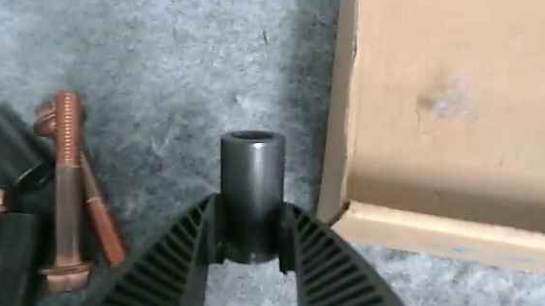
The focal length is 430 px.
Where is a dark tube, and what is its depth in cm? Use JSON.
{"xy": [251, 153], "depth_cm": 12.0}
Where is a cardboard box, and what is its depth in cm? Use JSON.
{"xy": [448, 163], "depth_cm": 18.8}
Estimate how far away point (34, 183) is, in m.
0.172
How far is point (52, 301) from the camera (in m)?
0.161
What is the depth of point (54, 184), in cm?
17.6
